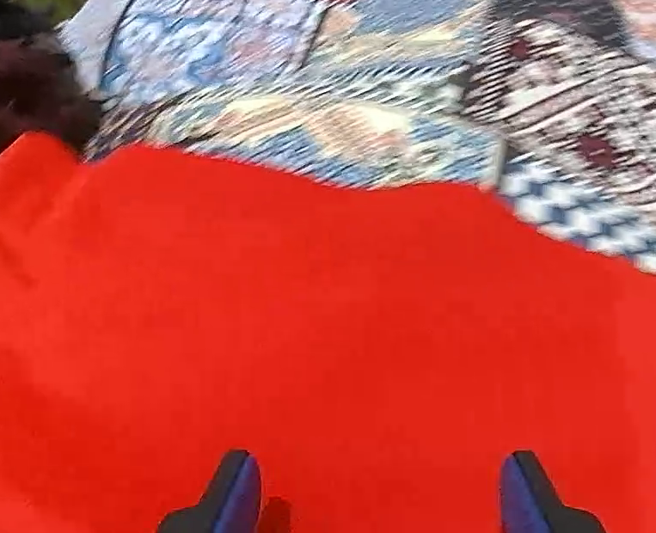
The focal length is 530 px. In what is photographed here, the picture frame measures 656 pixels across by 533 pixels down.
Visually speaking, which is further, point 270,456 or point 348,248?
point 348,248

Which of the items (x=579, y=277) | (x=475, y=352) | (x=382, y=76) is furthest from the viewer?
(x=382, y=76)

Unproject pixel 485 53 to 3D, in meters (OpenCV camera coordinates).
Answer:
(0.122, -0.175, 0.391)

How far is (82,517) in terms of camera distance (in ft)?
0.497

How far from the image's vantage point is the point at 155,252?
0.229 metres

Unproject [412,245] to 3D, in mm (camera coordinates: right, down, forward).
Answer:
(34, -9, 212)

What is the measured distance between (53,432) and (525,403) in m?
0.176

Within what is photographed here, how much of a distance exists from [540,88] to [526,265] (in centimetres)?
24.0

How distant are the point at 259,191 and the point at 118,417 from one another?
0.120 metres

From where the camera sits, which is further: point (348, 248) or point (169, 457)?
point (348, 248)

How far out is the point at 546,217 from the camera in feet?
0.899

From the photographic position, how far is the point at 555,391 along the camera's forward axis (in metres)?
0.170

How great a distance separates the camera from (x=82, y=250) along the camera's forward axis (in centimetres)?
23.8

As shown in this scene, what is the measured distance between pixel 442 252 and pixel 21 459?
0.186 meters

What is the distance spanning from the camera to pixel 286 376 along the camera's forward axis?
181 mm

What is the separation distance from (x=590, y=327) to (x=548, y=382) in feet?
0.110

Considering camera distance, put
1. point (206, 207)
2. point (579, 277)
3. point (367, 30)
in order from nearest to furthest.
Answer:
point (579, 277)
point (206, 207)
point (367, 30)

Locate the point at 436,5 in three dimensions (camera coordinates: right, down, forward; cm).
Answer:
(10.5, -27.4, 49.6)

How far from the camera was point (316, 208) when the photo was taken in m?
0.232

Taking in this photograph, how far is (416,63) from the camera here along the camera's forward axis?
1.348ft

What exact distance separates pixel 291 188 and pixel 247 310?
70 mm

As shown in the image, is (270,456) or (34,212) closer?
(270,456)

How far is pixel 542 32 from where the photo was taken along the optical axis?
401 millimetres
